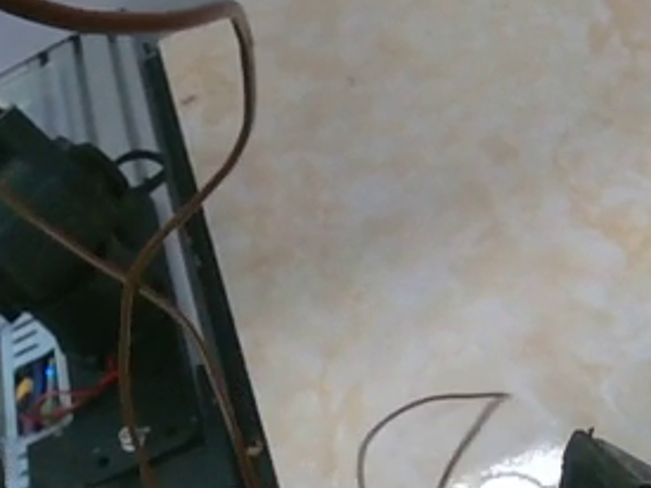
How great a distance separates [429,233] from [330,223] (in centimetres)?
6.1

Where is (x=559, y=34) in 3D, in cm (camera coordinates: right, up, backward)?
(13.5, 12.0, -55.0)

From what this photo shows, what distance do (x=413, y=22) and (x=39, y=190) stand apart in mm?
285

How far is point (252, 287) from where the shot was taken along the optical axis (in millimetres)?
521

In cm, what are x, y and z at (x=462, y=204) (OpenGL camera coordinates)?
(7.3, 2.0, -50.0)

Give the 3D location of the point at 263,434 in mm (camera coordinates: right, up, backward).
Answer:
(-31, -95, -458)

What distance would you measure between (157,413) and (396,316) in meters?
0.134

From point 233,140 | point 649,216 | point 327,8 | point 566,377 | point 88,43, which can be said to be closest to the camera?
point 566,377

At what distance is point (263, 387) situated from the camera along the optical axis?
475 mm

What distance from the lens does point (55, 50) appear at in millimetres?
751

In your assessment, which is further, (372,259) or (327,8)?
(327,8)

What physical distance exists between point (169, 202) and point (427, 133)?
0.168 meters

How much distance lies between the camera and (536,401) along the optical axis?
1.360 feet

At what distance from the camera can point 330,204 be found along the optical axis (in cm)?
53.6

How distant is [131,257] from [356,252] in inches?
4.78

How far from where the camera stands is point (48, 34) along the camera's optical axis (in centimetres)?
74.6

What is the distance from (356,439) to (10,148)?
8.22 inches

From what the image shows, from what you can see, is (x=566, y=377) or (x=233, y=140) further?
(x=233, y=140)

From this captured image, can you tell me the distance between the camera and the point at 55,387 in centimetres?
52.4

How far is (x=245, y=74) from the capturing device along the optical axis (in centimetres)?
61.2

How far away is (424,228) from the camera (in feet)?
1.639

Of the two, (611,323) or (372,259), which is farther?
(372,259)

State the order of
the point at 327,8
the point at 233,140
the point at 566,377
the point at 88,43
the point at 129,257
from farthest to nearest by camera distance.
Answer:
the point at 88,43 > the point at 327,8 > the point at 233,140 > the point at 129,257 > the point at 566,377
